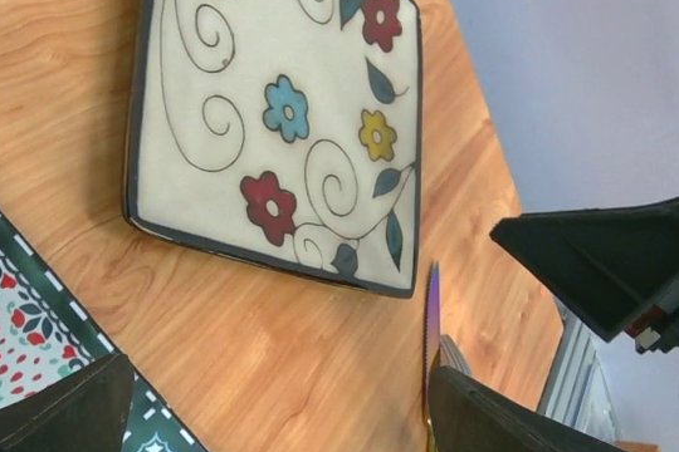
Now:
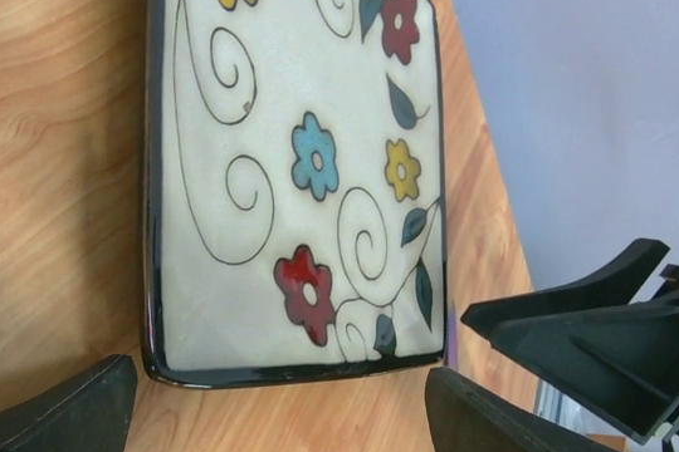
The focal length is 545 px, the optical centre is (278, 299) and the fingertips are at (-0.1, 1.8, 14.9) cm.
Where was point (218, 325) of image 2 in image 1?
[184, 204]
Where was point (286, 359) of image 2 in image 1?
[242, 243]
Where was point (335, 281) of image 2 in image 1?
[299, 206]
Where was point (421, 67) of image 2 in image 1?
[403, 55]
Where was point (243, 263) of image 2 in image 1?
[212, 171]
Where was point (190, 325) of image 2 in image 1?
[160, 196]
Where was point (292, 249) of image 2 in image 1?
[259, 172]
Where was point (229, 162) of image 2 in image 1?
[205, 98]
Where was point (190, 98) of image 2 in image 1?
[174, 47]
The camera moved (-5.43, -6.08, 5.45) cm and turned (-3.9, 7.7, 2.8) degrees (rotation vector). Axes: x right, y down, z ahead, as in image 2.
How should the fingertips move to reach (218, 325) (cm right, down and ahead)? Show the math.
In image 1: (184, 204)
Lens distortion: small
Corrected for the turn = (184, 204) rotated by (3.9, -7.7, -2.8) degrees = (99, 168)
Parallax in y = 168 - 325 = -157 px
Pixels from centre = 168 - 299 = -131 px
Depth = (focal length * move down - pixels from centre * move ahead) / parallax = (545 * (-6.08) - (-131) * 5.45) / (-157) = (-3313.6 - (-713.95)) / (-157) = -2599.65 / (-157) = 16.6 cm
Right of the camera = (x - centre x) * depth / focal length = (218 - 278) * 16.6 / 545 = -1.8 cm
Down from the camera = (y - centre y) * depth / focal length = (325 - 299) * 16.6 / 545 = 0.8 cm
From the fingertips = (right, down, depth) - fingertips = (-1.8, 0.8, 16.6) - (-0.1, 1.8, 14.9) = (-1.7, -1.0, 1.7) cm
If I closed now, would that point be between the fingertips? no
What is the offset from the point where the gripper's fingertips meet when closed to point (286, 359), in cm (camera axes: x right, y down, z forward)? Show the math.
In image 1: (242, 243)
Lens distortion: small
Corrected for the turn = (242, 243) rotated by (3.9, -7.7, -2.8) degrees = (163, 207)
Parallax in y = 207 - 359 = -152 px
Pixels from centre = 207 - 299 = -92 px
Depth = (focal length * move down - pixels from centre * move ahead) / parallax = (545 * (-6.08) - (-92) * 5.45) / (-152) = (-3313.6 - (-501.4)) / (-152) = -2812.2 / (-152) = 18.5 cm
Right of the camera = (x - centre x) * depth / focal length = (286 - 278) * 18.5 / 545 = 0.3 cm
Down from the camera = (y - centre y) * depth / focal length = (359 - 299) * 18.5 / 545 = 2.0 cm
From the fingertips = (right, down, depth) - fingertips = (0.3, 2.0, 18.5) - (-0.1, 1.8, 14.9) = (0.4, 0.2, 3.6) cm
If I closed now, would that point be between the fingertips? no
